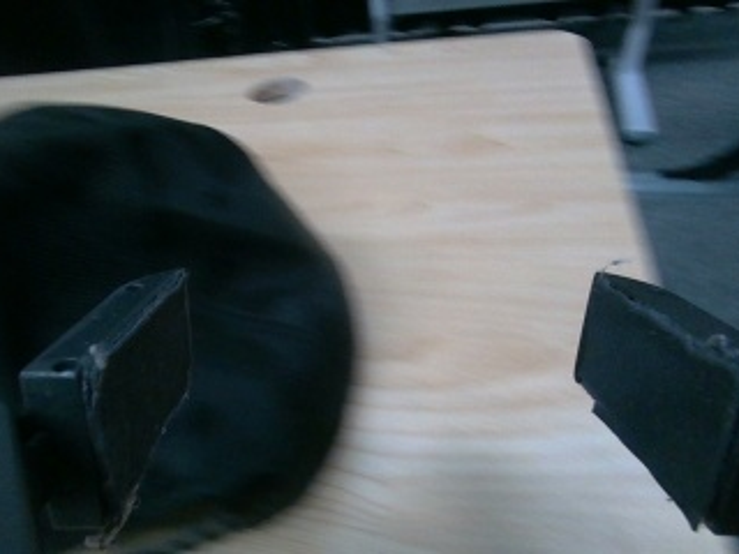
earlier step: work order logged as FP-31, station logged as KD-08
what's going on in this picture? an open gripper with two dark jaws is over a light wooden table, with a rounded black item that looks like cloth on the left.
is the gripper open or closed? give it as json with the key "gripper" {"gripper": "open"}
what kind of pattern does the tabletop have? light wood grain with a knot
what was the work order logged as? the work order was logged as FP-31.
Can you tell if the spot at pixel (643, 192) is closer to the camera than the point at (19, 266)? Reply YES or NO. NO.
